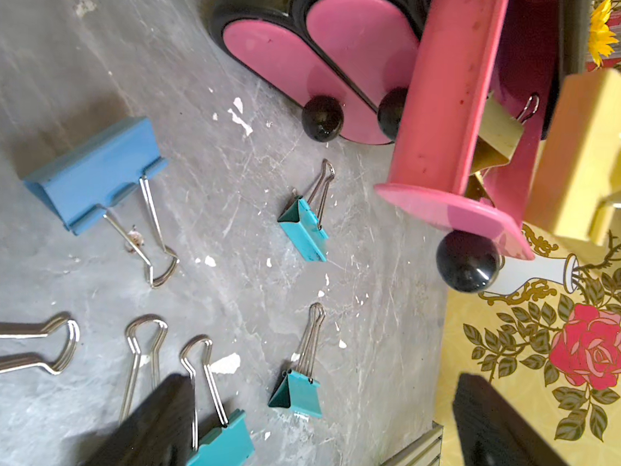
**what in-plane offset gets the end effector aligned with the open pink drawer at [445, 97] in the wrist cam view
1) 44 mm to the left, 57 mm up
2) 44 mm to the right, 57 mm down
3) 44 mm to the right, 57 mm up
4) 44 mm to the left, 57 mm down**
3

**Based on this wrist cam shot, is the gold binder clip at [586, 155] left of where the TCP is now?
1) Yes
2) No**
2

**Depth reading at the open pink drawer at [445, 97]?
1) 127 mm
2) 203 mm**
1

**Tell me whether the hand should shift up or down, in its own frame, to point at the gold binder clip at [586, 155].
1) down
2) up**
2

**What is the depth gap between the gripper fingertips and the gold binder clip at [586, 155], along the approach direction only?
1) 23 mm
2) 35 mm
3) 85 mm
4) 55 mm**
4

